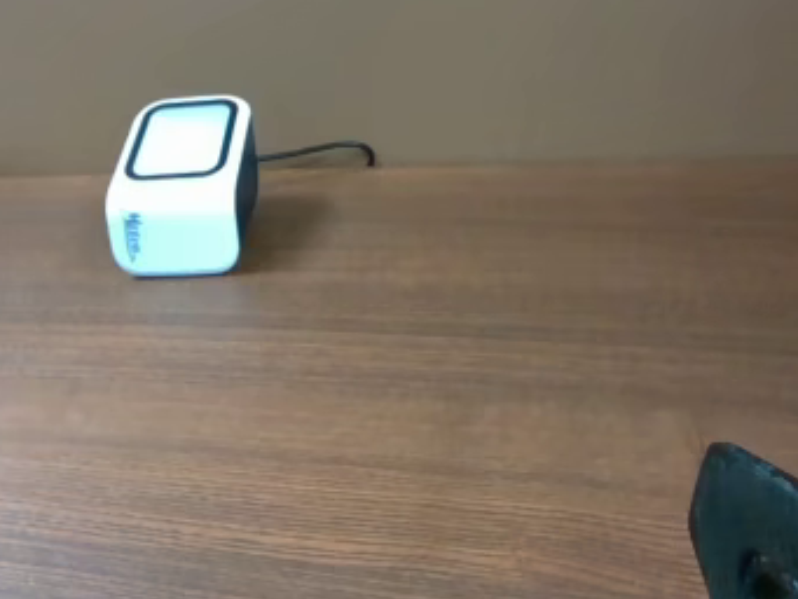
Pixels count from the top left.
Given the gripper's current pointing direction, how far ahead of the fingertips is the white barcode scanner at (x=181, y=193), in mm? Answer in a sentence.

The gripper's remaining advance to be level with the white barcode scanner at (x=181, y=193) is 382 mm.

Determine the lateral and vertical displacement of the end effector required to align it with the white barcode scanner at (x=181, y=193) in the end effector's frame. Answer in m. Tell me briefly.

Shift 0.099 m to the left and 0.132 m down.

